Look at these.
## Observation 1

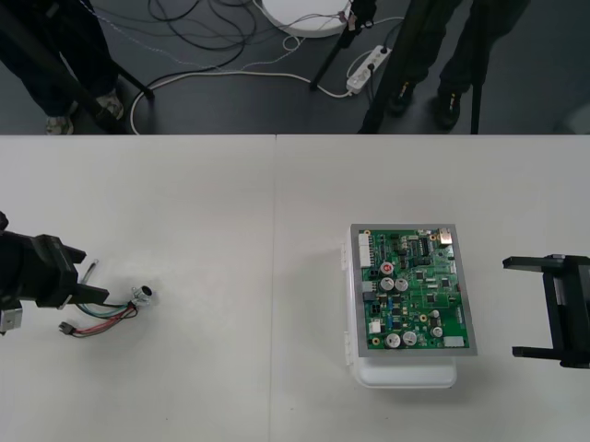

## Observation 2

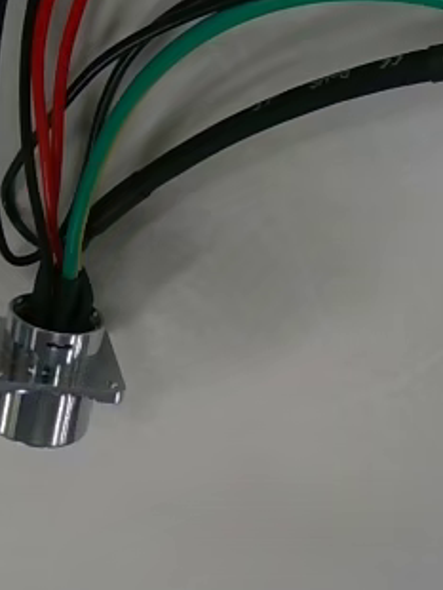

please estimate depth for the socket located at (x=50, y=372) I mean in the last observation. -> 15.9cm
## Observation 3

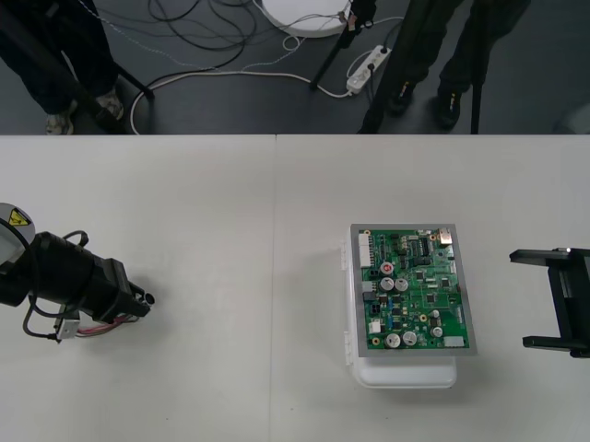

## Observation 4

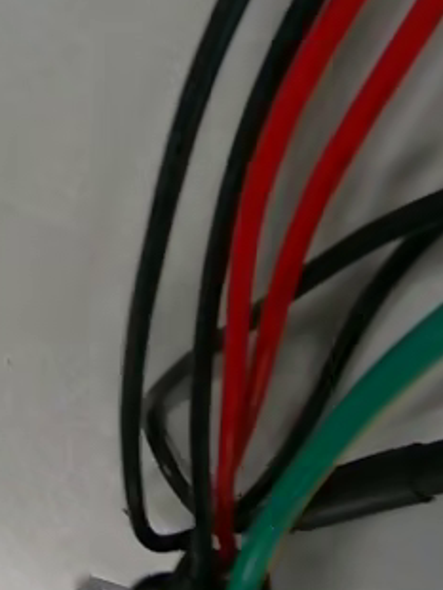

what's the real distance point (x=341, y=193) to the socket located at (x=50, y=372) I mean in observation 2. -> 7.1cm
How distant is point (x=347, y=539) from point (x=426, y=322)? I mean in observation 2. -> 8.3cm
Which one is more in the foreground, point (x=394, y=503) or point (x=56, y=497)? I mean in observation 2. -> point (x=394, y=503)
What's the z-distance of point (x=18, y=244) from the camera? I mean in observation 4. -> 9.4cm
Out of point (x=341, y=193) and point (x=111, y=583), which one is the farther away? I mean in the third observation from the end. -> point (x=111, y=583)
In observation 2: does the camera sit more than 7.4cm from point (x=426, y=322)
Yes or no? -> yes
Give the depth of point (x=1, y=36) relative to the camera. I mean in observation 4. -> 7.9cm
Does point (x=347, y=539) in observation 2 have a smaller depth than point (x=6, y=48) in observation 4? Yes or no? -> no
